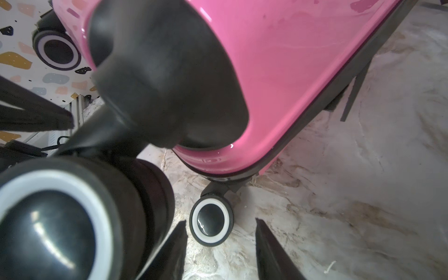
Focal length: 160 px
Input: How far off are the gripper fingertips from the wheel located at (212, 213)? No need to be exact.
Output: roughly 9 cm
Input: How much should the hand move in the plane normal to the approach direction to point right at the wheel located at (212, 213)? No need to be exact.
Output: 1 cm left, 7 cm down
